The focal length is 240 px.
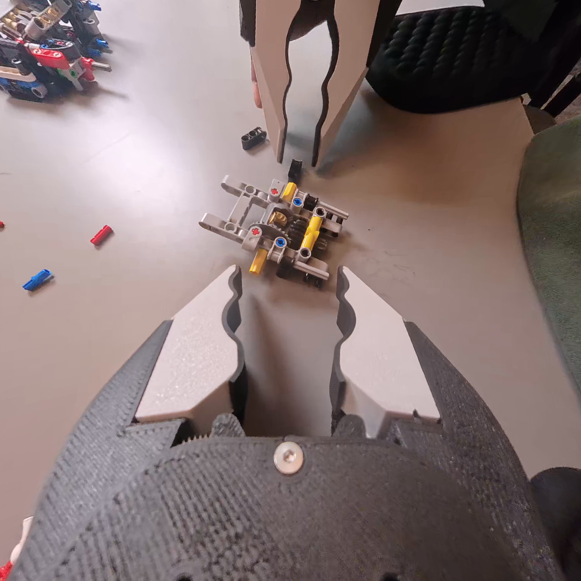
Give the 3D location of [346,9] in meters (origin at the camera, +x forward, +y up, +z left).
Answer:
(0.136, 0.156, -0.031)

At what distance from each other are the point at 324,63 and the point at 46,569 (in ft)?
1.17

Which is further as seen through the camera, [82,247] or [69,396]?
[82,247]

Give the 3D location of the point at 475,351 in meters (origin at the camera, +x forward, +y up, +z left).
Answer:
(0.155, -0.039, -0.117)

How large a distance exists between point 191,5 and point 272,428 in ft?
1.42

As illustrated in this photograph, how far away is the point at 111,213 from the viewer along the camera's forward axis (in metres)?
0.18

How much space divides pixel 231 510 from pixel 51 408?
151 mm

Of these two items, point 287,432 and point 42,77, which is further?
point 42,77

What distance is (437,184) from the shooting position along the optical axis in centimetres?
20.2

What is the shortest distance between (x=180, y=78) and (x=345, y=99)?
0.17 metres

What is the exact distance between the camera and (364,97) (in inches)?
9.28

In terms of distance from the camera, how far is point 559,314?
15.9 centimetres

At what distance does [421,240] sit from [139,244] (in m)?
0.20

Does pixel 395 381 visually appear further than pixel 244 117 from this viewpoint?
No

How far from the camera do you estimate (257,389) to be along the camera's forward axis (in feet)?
0.46

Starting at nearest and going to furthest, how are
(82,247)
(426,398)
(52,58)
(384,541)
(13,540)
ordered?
(384,541) < (426,398) < (13,540) < (82,247) < (52,58)

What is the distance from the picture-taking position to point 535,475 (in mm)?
132

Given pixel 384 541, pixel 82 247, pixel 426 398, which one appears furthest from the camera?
pixel 82 247

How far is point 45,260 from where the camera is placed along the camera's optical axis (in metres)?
0.16

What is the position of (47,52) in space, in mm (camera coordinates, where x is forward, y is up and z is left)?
(193, 187, 192)

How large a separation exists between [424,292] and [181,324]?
0.504 ft

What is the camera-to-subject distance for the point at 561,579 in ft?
0.13

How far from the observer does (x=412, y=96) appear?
223 millimetres
